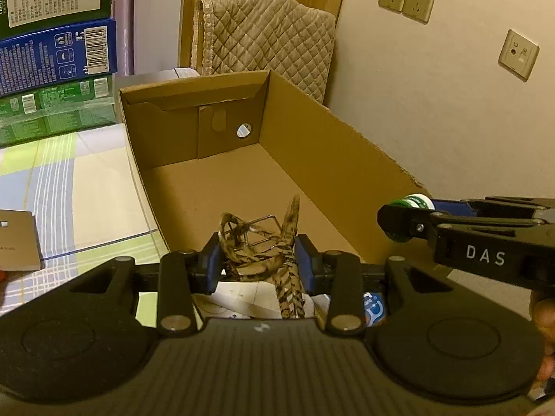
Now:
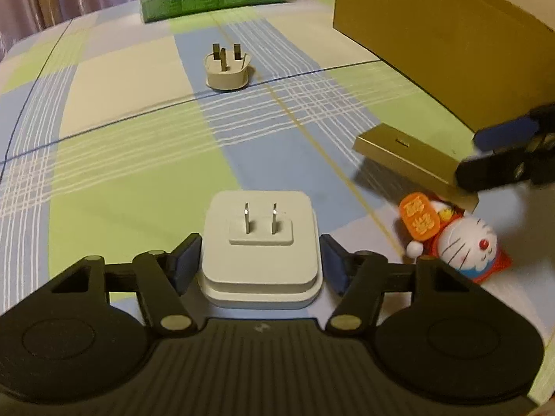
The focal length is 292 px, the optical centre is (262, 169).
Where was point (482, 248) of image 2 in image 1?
out of view
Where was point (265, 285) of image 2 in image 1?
out of view
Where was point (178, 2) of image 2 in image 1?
[10, 132]
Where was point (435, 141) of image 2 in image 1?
hidden
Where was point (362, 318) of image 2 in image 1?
on the gripper
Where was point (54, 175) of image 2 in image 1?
out of view
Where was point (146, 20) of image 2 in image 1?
out of view
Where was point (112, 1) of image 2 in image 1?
hidden
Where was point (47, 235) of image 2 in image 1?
out of view
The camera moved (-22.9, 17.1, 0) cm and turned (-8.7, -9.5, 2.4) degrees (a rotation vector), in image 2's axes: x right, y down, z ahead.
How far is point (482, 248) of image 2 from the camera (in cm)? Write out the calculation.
Match in image 1: out of view, so can't triangulate
Depth by eye ≈ 11.5 cm
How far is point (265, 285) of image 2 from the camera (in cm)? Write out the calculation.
Match in image 1: out of view, so can't triangulate
Depth by eye ≈ 12.1 cm
